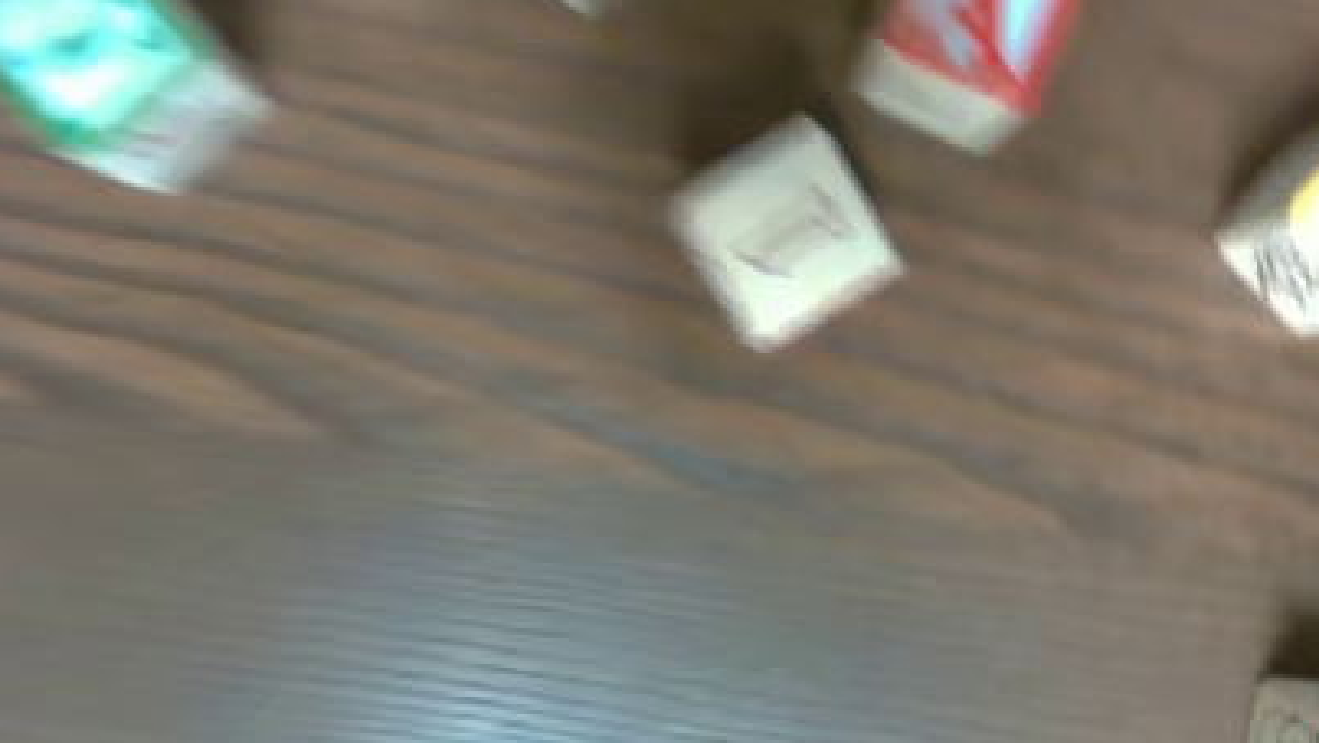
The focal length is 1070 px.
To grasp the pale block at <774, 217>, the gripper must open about 33 mm.
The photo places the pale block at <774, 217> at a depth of 194 mm.
